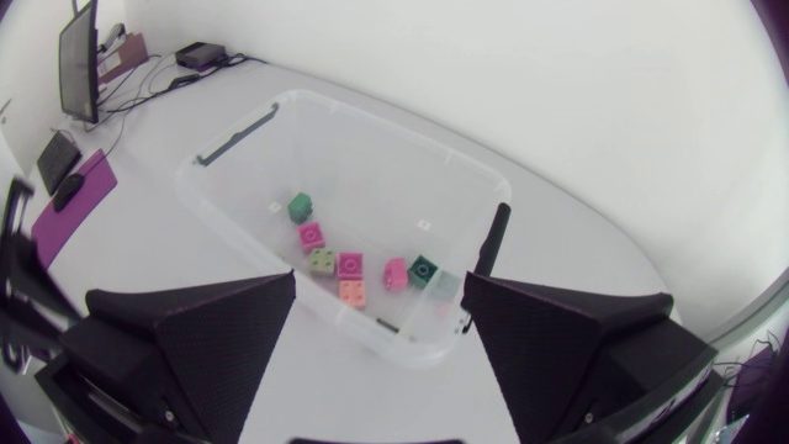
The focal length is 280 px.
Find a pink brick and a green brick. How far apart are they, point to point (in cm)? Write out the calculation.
Pink brick: at (396, 273), depth: about 33.4 cm
Green brick: at (423, 269), depth: about 35.5 cm
Offset across the image: about 3.6 cm
Depth offset = 35.5 - 33.4 = 2.1 cm
Straight-line distance = sqrt(offset across the image^2 + depth offset^2) = sqrt(3.6^2 + 2.1^2) = 4.2 cm
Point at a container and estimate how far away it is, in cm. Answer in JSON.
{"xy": [407, 197], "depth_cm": 32.2}
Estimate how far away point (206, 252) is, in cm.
35.2
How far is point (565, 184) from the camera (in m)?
0.525
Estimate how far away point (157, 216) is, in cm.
37.4
